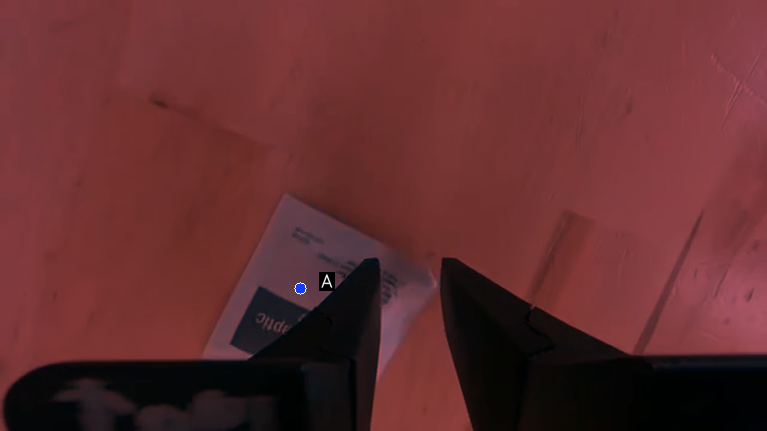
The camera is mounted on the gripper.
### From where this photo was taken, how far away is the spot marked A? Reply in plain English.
Seen from the camera, the spot marked A lies at a depth of 11.4cm.

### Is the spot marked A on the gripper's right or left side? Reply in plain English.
The spot marked A lies to the gripper's left.

